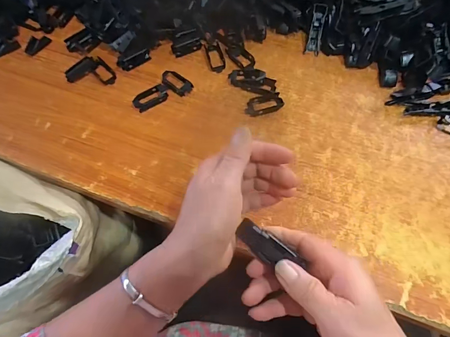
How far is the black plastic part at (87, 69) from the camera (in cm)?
45.5
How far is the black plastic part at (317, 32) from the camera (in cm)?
45.1
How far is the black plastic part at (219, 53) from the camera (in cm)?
45.9
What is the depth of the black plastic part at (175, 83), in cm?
43.6
